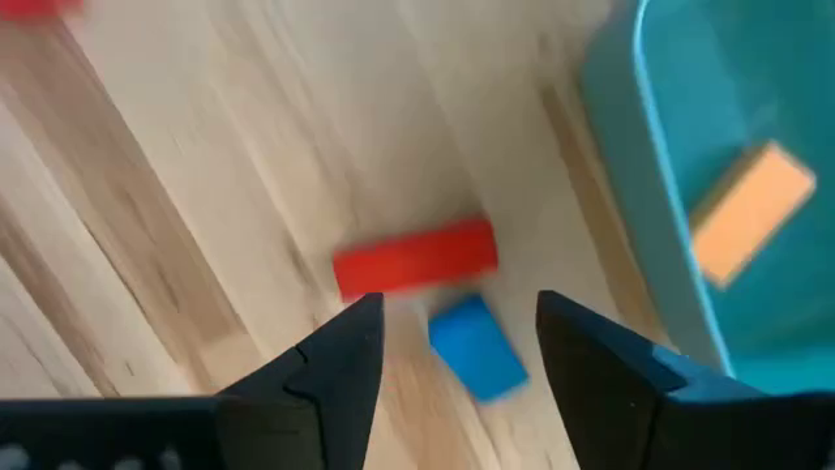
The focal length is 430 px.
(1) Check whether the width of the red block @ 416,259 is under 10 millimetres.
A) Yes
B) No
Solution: B) No
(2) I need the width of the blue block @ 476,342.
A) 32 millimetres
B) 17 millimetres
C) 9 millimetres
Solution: A) 32 millimetres
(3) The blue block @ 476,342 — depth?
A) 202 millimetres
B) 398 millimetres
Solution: A) 202 millimetres
